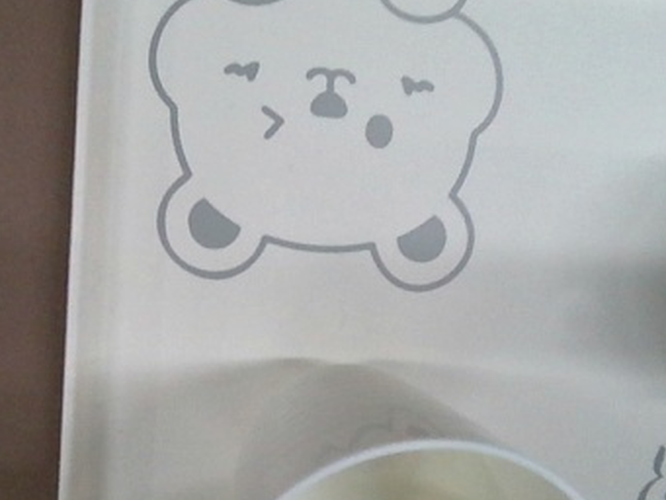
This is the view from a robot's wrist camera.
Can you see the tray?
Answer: Yes
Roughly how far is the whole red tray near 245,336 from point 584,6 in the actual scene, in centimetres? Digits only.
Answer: Can't see any whole red tray
